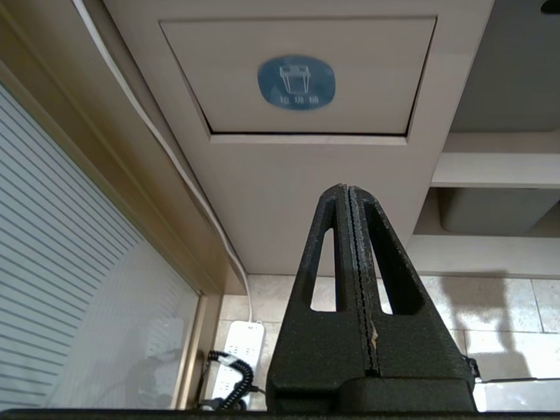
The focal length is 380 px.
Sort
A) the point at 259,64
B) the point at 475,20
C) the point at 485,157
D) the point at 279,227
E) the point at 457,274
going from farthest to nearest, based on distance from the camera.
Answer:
1. the point at 457,274
2. the point at 279,227
3. the point at 485,157
4. the point at 259,64
5. the point at 475,20

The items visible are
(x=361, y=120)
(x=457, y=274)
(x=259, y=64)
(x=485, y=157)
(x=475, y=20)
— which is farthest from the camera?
(x=457, y=274)

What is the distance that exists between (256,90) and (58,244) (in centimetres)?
31.6

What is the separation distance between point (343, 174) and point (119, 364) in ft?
1.586

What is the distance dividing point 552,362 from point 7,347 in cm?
108.0

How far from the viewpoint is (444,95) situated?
47.7 cm

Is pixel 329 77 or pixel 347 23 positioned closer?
pixel 347 23

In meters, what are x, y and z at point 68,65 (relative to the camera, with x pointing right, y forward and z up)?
(-0.229, 0.442, 0.158)

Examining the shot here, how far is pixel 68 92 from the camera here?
46.5cm

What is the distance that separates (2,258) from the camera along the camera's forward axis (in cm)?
42.7

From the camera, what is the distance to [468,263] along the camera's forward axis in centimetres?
99.9

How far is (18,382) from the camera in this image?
458mm

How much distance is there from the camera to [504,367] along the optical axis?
889mm

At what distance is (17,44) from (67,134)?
109mm

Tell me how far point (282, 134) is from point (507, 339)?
0.789 metres

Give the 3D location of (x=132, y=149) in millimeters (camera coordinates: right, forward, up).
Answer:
(-209, 571, 87)

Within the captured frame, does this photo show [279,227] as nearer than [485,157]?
No

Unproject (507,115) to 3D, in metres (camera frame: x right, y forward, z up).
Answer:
(0.401, 0.647, 0.168)

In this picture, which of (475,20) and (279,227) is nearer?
(475,20)

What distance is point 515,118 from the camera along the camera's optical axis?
0.651 metres

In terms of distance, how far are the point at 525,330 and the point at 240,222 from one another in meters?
0.765

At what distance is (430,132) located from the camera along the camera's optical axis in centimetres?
53.5

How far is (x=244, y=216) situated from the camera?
809 millimetres
